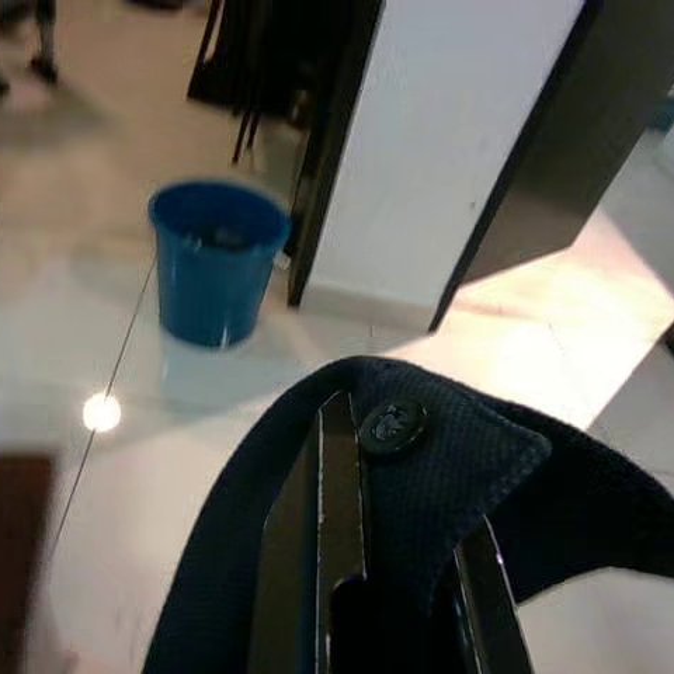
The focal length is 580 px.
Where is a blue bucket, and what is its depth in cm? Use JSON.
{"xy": [228, 280], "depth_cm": 102.1}
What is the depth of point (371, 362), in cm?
10.7
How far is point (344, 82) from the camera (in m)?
0.979
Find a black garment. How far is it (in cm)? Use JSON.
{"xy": [490, 445], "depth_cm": 7.1}
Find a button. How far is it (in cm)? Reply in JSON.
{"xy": [393, 427], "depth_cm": 8.1}
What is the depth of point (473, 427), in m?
0.074
